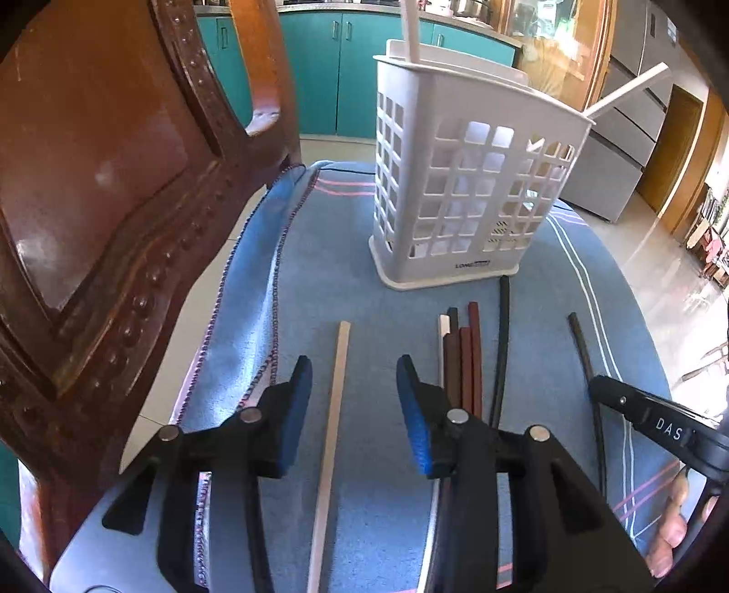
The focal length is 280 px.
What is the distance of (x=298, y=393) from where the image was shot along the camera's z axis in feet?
0.297

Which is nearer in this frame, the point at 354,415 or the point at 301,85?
the point at 354,415

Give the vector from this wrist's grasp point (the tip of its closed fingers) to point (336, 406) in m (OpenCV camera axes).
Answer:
(-0.009, 0.031, 0.023)

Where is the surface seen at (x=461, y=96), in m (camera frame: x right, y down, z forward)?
(0.052, -0.094, 0.103)

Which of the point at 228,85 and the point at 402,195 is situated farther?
the point at 228,85

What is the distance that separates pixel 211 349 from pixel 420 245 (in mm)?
156

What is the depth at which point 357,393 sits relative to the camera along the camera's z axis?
0.160m

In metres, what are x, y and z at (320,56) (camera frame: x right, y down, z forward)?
(-0.153, -1.137, 0.984)

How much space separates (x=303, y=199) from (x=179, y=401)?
20.0 cm

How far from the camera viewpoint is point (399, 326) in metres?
0.194

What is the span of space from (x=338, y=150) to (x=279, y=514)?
1.436 m

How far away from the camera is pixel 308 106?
3.971 feet

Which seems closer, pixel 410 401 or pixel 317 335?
pixel 410 401

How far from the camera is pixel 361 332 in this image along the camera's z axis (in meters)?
0.187

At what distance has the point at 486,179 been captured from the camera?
5.74 inches

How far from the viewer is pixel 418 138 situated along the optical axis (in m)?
0.123

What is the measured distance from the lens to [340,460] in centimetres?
13.4

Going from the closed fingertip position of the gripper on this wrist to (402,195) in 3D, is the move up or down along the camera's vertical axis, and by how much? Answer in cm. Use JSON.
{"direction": "up", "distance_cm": 9.2}

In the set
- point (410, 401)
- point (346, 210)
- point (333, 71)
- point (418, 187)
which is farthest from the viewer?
point (333, 71)

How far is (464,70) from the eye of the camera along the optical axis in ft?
0.452

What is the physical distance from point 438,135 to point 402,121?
20 millimetres

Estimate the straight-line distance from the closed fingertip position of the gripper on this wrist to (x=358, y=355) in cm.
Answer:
4.6

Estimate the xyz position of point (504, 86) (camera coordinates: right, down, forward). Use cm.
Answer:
(7.5, -10.2, 9.5)

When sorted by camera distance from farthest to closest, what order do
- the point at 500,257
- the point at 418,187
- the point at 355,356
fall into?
1. the point at 500,257
2. the point at 355,356
3. the point at 418,187

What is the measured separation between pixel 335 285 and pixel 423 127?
0.126m

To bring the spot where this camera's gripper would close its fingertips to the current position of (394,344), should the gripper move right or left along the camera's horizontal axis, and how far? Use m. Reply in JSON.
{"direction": "right", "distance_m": 0.028}
